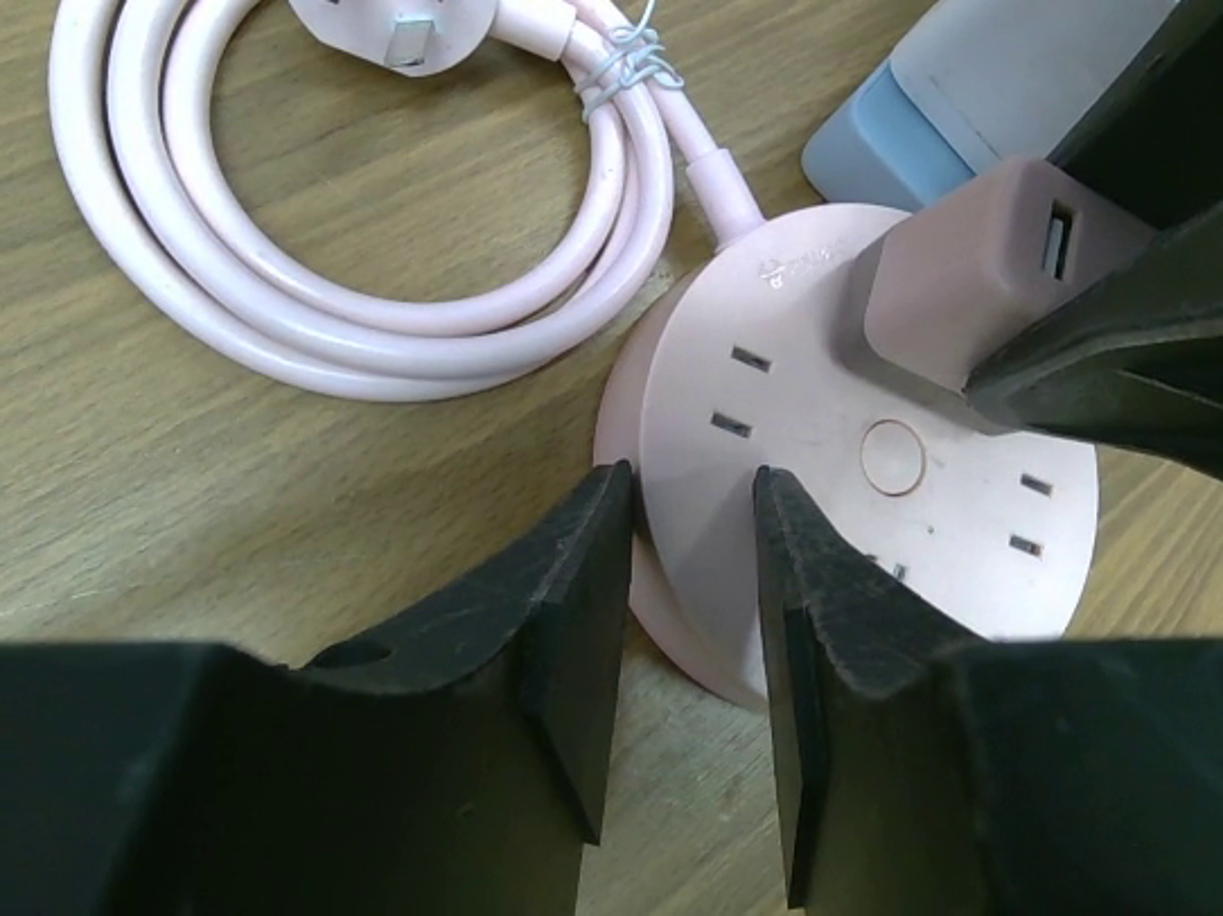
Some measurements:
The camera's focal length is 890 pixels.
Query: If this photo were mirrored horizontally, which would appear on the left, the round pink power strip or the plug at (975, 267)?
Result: the plug
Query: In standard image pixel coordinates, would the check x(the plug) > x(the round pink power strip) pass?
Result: yes
